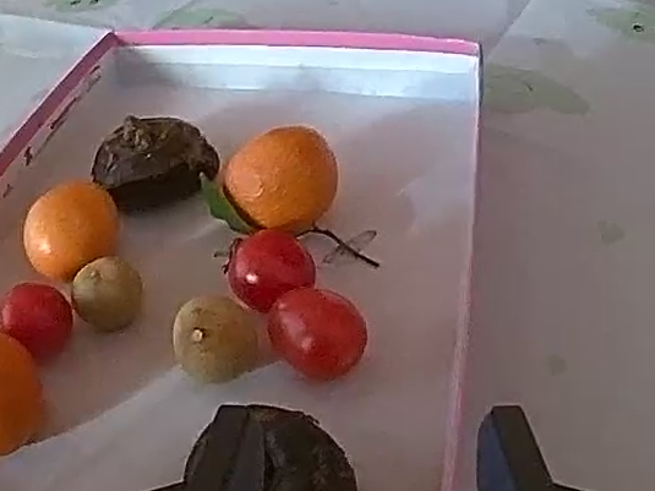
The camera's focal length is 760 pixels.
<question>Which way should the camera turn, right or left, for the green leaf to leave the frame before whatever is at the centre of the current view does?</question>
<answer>Right.</answer>
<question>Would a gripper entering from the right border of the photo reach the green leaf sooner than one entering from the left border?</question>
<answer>No.</answer>
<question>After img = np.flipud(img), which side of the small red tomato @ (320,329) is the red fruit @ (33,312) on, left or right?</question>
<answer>Left.</answer>
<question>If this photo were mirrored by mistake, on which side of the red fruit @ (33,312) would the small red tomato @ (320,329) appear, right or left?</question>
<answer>Left.</answer>
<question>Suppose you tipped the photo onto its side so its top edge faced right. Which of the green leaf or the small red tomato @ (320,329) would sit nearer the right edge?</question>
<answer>The green leaf.</answer>
